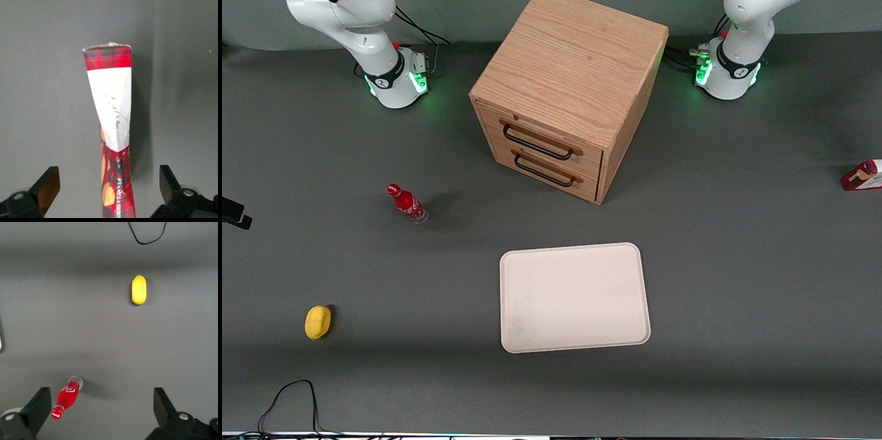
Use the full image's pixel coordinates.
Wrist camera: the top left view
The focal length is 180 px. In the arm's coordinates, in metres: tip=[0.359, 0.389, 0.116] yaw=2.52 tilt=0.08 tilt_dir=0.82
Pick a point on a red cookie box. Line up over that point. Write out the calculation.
Red cookie box: at (112, 131)
Where the gripper would land: (109, 162)
Offset right in the image ≈ 0.004 m
Offset up in the image ≈ 0.032 m
Image right, in the arm's axes = (cos(yaw), sin(yaw)) = (cos(2.52), sin(2.52)) = (-0.813, 0.582)
Image up, in the arm's axes = (-sin(yaw), cos(yaw)) = (-0.582, -0.813)
Move = offset right * image right + offset up * image up = 0.004 * (-0.813, 0.582) + 0.032 * (-0.582, -0.813) = (-0.022, -0.024) m
Target = tip + move = (0.359, 0.389) + (-0.022, -0.024) = (0.337, 0.365) m
Length of the move = sqrt((-0.022)^2 + (-0.024)^2) = 0.033 m
Lined up already (within 0.02 m)? 0.033 >= 0.02, so no
